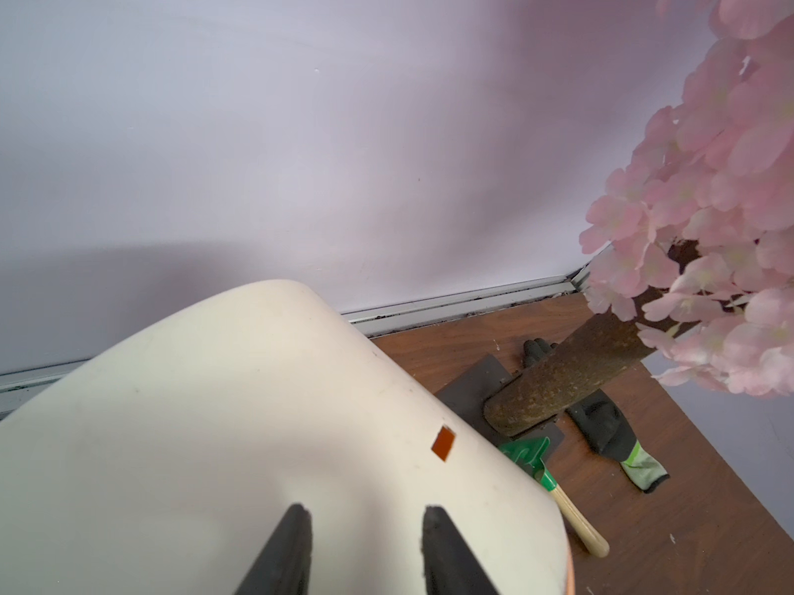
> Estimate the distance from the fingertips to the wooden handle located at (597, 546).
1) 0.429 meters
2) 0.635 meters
1)
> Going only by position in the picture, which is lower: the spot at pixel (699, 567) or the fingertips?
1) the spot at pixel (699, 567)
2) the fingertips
1)
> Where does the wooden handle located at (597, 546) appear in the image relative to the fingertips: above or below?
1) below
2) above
1)
